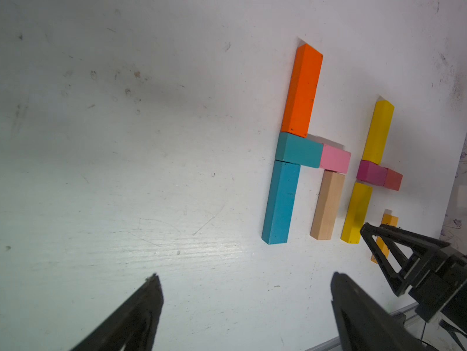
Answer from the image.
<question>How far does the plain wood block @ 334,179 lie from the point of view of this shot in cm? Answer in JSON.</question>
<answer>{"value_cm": 26.4}</answer>
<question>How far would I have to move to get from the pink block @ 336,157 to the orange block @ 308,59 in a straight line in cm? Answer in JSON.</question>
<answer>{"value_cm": 11.8}</answer>
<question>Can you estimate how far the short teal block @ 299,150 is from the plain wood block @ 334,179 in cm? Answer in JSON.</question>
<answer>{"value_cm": 7.8}</answer>
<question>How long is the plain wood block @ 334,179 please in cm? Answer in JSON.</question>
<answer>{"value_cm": 8.9}</answer>
